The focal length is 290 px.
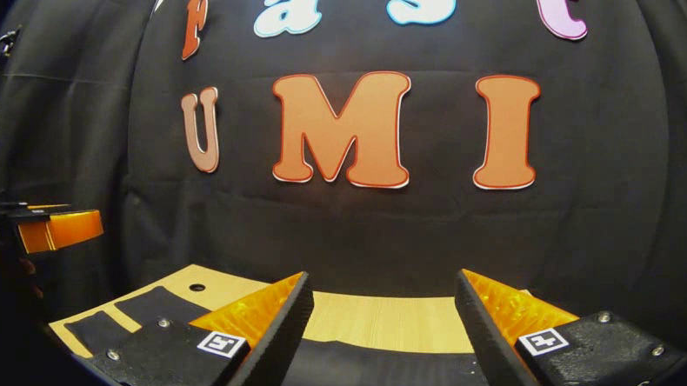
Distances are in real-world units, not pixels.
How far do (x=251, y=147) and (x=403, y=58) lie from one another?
0.459 m

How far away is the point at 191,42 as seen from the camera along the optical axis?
27.11 inches

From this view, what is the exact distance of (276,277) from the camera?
0.804 meters

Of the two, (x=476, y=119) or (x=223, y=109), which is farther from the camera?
(x=223, y=109)

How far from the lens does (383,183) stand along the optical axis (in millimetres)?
632

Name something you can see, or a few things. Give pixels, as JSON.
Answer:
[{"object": "jeans", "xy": [97, 332]}]

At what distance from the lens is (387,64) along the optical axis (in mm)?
556

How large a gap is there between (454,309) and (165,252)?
991mm

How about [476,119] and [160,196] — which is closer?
[476,119]

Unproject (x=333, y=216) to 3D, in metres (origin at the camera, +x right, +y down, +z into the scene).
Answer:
(-0.025, 0.066, 0.690)

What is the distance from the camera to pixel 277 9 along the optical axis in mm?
590

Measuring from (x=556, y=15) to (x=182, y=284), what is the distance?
141.9 centimetres

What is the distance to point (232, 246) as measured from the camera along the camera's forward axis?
82.0 cm

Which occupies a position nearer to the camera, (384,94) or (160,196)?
(384,94)

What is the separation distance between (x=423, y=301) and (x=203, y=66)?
39.56 inches

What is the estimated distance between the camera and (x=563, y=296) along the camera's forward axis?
1.967ft

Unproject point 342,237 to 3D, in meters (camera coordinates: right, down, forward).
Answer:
(-0.005, 0.130, 0.702)

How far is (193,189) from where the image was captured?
0.832 metres
